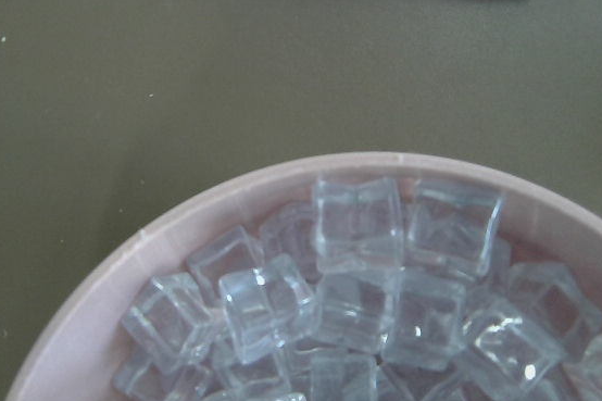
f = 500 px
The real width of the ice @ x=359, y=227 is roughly 0.024 meters.
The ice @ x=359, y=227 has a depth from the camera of 0.144 meters.
